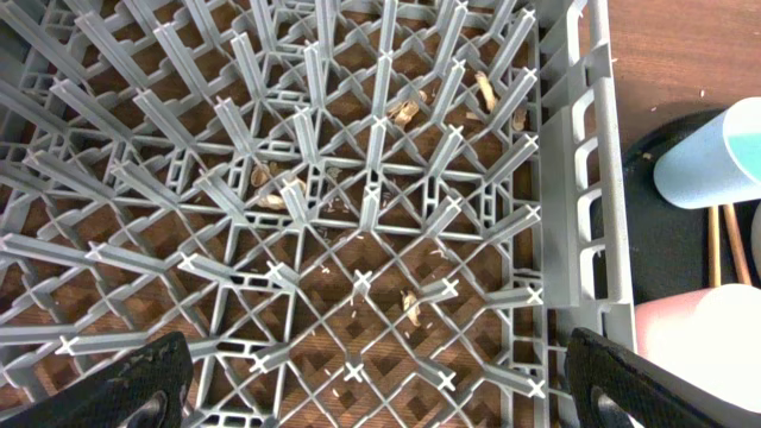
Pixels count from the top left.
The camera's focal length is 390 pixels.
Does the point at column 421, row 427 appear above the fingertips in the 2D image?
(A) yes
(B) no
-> (B)
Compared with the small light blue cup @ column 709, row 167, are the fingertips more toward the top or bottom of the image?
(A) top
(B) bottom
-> (B)
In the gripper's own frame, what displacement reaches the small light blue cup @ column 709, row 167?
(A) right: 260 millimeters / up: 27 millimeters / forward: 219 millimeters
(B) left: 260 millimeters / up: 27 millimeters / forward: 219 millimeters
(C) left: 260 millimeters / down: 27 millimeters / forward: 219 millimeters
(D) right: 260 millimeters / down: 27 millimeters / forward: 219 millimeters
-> (D)
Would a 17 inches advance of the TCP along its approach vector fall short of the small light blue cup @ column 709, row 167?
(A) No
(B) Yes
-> (A)
